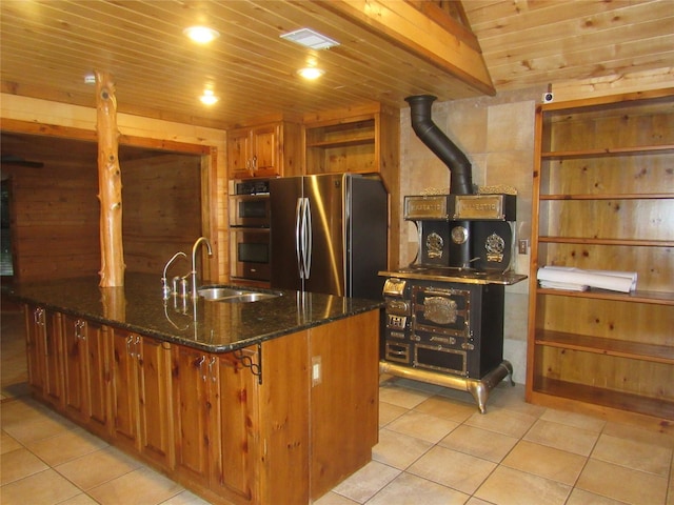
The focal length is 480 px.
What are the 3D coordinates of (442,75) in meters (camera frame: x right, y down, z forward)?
(0.71, -1.19, 3.25)

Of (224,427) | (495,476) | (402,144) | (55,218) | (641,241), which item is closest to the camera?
(224,427)

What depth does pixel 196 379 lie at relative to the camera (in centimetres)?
221

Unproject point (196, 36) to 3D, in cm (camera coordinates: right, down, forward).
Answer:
(-75, -116, 259)

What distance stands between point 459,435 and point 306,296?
50.7 inches

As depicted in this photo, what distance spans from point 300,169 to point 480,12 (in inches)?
88.4

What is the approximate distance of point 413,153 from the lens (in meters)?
4.36

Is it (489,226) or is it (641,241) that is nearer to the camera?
(641,241)

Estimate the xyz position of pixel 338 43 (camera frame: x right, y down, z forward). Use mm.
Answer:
(9, -1165, 2693)

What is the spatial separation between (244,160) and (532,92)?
2792 mm

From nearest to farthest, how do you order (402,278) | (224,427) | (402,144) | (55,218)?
(224,427) < (402,278) < (402,144) < (55,218)

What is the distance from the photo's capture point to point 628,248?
3.48 metres

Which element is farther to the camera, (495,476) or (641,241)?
(641,241)

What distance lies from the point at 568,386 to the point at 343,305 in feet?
6.96

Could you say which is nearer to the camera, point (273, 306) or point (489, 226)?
point (273, 306)

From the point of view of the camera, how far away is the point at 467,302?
3365 millimetres

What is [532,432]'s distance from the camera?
9.95 feet

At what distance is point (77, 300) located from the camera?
9.50 ft

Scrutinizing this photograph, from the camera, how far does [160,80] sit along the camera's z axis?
11.5 feet

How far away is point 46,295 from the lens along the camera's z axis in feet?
10.1

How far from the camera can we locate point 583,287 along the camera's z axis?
332 centimetres

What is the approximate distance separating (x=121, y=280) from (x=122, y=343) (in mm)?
1055

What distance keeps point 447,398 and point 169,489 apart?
208 cm
